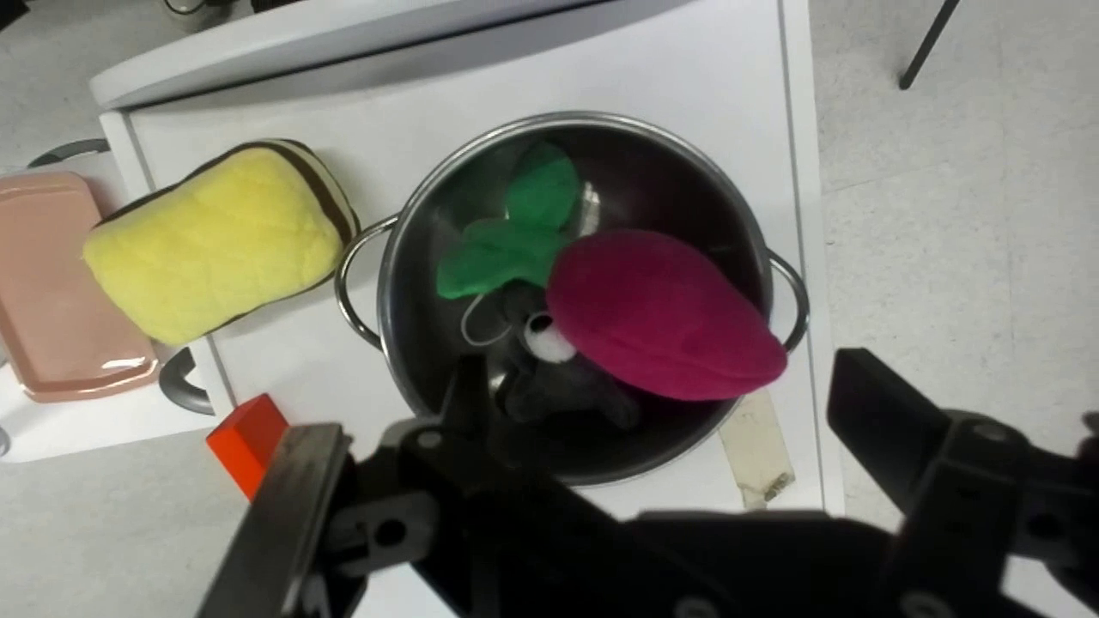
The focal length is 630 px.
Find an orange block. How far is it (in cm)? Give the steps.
Location: (249, 442)
Opposite edges: (225, 468), (287, 422)
Size in the image = √((287 − 225)² + (468 − 422)²) = 77 px
Actual size ≈ 3.0 cm
Distance = focal length × actual size / size in the image = 630 × 3.0 / 77 = 24.5 cm
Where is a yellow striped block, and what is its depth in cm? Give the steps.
Location: (218, 245)
Opposite edges: (114, 303), (338, 183)
Size in the image = √((338 − 114)² + (303 − 183)²) = 254 px
Actual size ≈ 8.2 cm
Distance = focal length × actual size / size in the image = 630 × 8.2 / 254 = 20.3 cm
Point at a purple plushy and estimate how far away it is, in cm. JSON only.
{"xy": [661, 318], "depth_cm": 17.5}
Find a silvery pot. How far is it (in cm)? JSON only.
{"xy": [562, 118], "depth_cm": 17.9}
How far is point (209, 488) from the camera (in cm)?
123.8
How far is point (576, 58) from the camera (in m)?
0.222
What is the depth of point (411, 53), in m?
0.222
